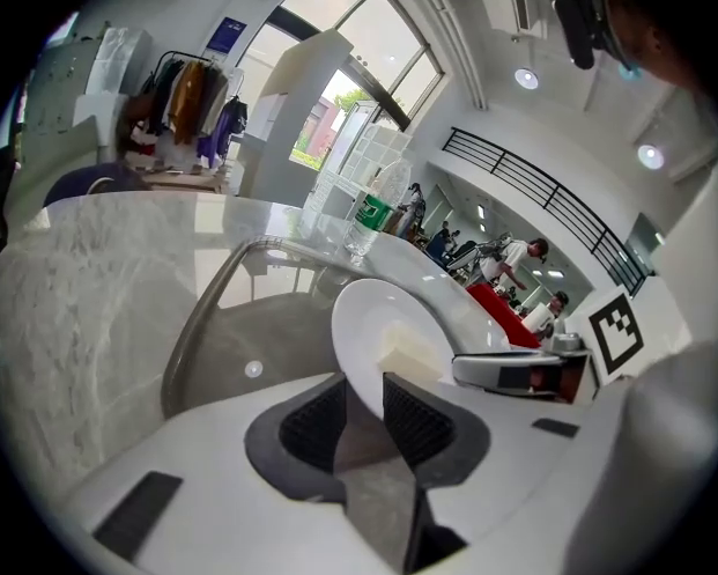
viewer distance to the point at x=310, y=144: 112 in
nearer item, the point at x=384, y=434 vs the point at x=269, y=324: the point at x=384, y=434
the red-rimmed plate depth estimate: no red-rimmed plate visible
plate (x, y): x=378, y=334
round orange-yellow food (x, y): no round orange-yellow food in view
